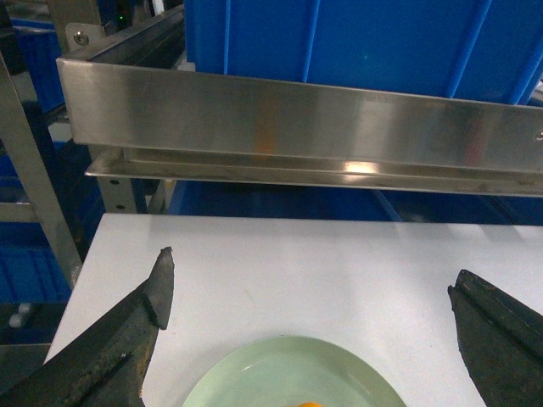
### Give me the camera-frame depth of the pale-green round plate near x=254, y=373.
27.7 centimeters

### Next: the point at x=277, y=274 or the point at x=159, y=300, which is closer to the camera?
the point at x=159, y=300

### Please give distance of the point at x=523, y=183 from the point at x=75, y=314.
49.0 centimeters

